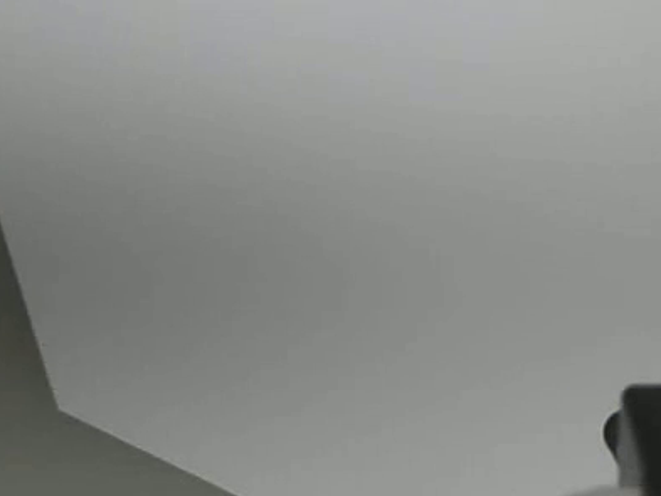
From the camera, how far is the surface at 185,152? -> About 623 mm
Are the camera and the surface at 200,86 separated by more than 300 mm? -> Yes
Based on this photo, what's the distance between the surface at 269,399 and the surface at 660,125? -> About 335 mm
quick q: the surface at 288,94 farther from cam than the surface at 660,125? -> Yes
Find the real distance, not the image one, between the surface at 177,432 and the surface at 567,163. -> About 398 mm
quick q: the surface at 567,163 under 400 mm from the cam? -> No
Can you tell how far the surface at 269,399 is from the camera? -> About 715 mm
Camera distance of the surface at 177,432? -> About 802 mm
